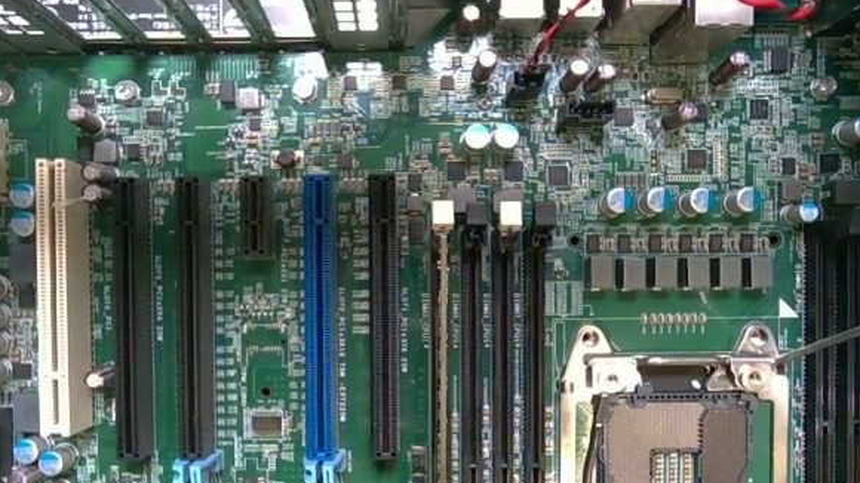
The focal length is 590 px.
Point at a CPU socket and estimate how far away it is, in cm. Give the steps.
Location: (676, 477)
Endpoints: (596, 477), (746, 482)
Span in pixels = √((746 - 596)² + (482 - 477)²) = 150 px
Real span ≈ 5.0 cm
Depth = focal length × real span / span in pixels = 590 × 5.0 / 150 = 19.7 cm
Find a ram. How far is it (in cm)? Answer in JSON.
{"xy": [442, 365], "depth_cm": 19.0}
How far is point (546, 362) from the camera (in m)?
0.193
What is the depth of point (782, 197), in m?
0.192
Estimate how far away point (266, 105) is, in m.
0.192
